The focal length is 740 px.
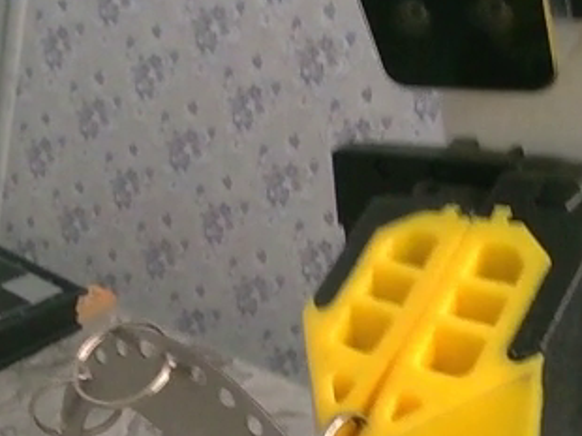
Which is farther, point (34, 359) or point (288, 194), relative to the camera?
point (288, 194)

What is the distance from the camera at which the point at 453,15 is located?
16.3 cm

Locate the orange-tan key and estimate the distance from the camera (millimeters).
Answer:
(94, 305), 730 millimeters

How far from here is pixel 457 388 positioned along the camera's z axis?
0.135m

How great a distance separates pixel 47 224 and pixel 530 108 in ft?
2.528

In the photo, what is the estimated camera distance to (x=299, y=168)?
29.84 inches

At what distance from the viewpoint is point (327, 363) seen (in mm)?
149

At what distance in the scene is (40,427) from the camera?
0.546m

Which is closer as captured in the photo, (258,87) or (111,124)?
(258,87)

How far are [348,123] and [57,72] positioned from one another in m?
0.337

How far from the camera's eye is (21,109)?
0.844 meters

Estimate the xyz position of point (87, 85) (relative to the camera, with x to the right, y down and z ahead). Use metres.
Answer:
(-0.227, -0.147, 0.811)

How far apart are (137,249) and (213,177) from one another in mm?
131

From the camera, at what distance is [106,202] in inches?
32.97

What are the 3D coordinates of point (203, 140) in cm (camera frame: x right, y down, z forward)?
(-9.4, -8.2, 78.4)

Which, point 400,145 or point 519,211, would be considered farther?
point 400,145

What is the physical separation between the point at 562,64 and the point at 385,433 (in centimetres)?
8.8

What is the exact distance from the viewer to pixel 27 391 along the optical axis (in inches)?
23.16
